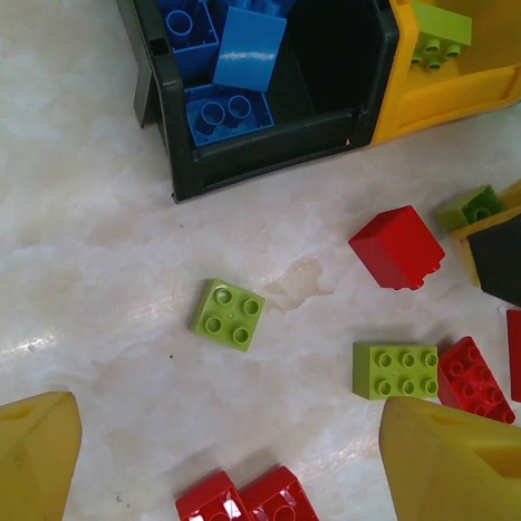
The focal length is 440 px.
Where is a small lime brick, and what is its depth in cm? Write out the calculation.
Pixel: (228, 314)
Edge pixels: (199, 303), (255, 325)
Apparent size = √((255 - 199)² + (325 - 303)²) = 60 px
True size ≈ 3.3 cm
Distance from the camera = focal length · true size / apparent size = 440 · 3.3 / 60 = 24.2 cm
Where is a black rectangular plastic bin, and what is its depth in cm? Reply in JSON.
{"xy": [329, 79], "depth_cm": 25.4}
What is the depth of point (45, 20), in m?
0.242
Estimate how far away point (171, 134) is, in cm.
19.4
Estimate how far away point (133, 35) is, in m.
0.228
